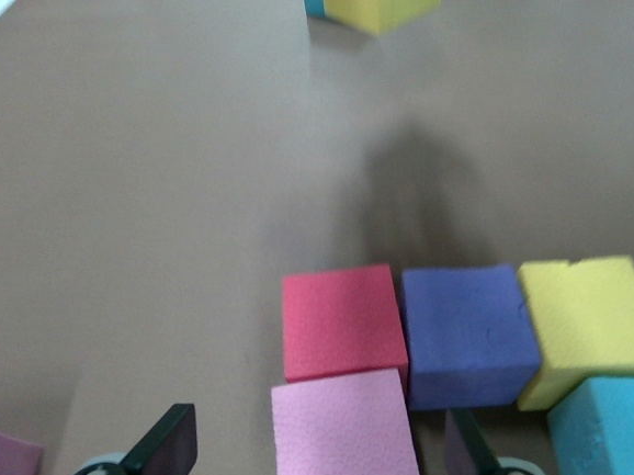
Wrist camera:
**If a sideways scanning beam hits the purple block at pixel (473, 346) after the pale pink block at pixel (18, 457), is it travelling toward the left or right?**
Right.

**If the image is rotated 180 degrees, which side of the pale pink block at pixel (18, 457) does the purple block at pixel (473, 346) end up on: right or left?**
Left.

**To crop the purple block at pixel (473, 346) out of the photo while keeping the pale pink block at pixel (18, 457), which edge should you trim from: top or bottom?**
Top.

